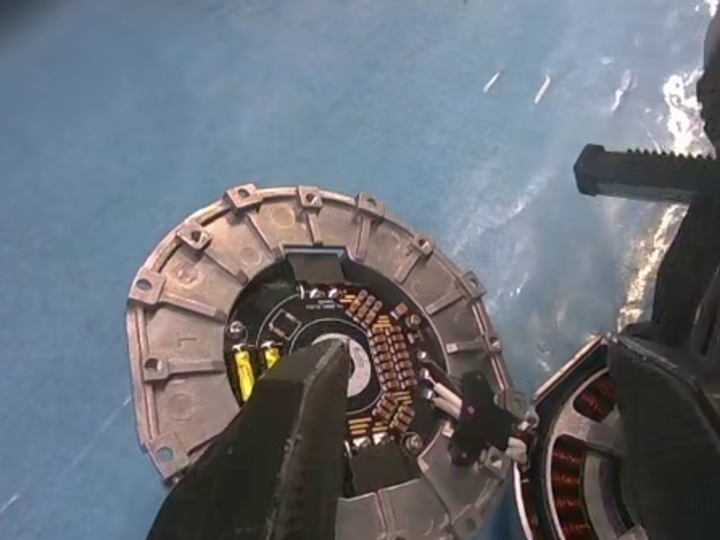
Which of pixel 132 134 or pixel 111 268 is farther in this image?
pixel 132 134

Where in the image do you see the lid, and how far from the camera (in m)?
(190, 361), 0.128 m

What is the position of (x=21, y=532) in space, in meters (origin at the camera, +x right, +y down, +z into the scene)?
(-0.094, 0.073, 0.178)

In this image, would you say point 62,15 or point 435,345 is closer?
point 435,345

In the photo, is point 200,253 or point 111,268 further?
point 111,268

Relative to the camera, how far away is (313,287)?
0.15m

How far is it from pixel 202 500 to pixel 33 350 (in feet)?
0.59

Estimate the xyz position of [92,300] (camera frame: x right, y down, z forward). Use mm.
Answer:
(-95, 11, 233)

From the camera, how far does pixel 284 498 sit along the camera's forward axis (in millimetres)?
67

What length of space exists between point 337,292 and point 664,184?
8.2cm

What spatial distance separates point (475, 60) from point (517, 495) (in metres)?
0.23

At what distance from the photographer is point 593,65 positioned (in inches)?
11.91

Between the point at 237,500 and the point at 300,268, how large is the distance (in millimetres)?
85

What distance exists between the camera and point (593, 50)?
0.31m

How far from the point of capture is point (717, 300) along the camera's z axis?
12.2 centimetres

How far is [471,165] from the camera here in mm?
263

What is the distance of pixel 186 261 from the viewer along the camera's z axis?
13.7 centimetres

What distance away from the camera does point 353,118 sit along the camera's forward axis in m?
0.29
